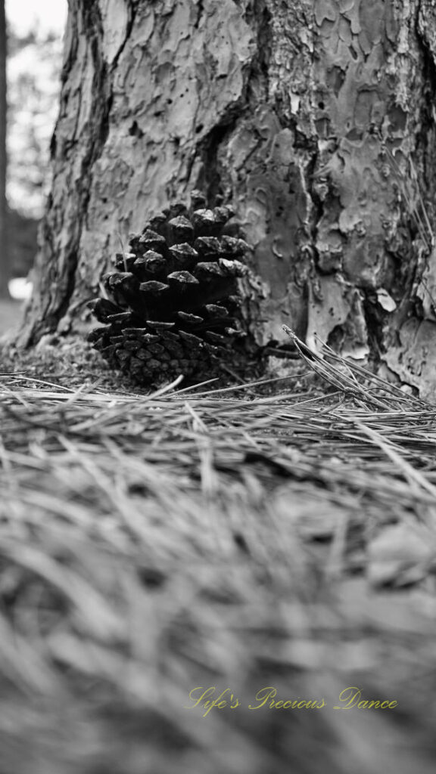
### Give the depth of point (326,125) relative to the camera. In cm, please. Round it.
~52 cm

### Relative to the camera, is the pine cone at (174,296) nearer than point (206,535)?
no

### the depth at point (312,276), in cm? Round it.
~52 cm

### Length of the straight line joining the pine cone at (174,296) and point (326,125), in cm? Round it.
~15 cm

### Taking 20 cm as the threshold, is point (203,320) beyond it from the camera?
yes

